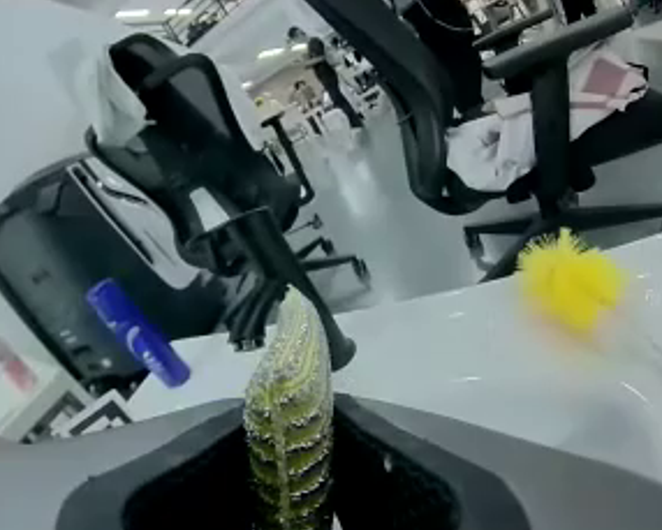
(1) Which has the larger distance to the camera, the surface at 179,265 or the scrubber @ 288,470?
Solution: the surface at 179,265
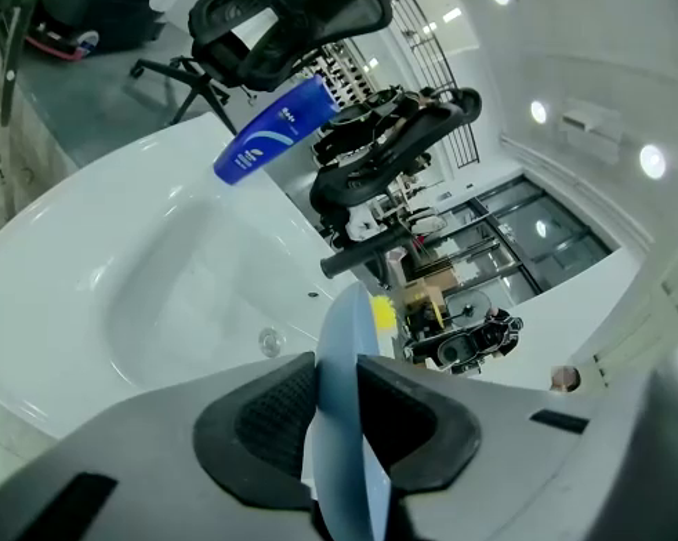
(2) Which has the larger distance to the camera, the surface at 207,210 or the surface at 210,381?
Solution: the surface at 207,210
